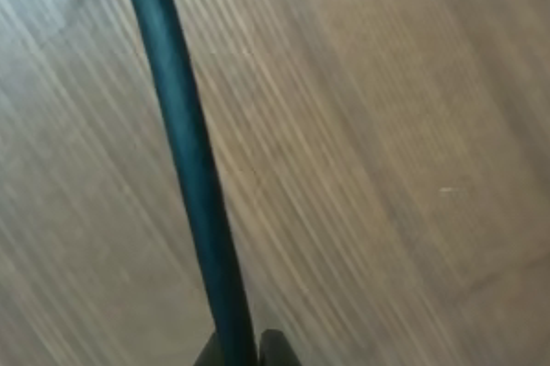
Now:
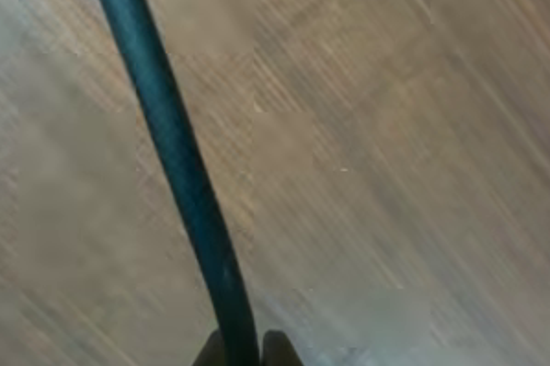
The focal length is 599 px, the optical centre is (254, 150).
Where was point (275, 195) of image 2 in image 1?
out of view
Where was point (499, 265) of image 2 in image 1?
out of view
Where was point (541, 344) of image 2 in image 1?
out of view
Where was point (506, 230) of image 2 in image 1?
out of view
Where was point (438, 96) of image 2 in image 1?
out of view
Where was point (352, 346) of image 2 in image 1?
out of view
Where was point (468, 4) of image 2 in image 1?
out of view
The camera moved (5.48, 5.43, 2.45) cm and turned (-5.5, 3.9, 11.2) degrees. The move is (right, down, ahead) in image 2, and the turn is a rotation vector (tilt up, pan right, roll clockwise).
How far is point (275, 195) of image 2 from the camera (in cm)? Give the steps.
In image 1: out of view, so can't triangulate
Depth by eye ≈ 19.8 cm
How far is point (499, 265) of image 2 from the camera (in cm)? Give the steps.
In image 1: out of view, so can't triangulate
Depth by eye ≈ 21.9 cm
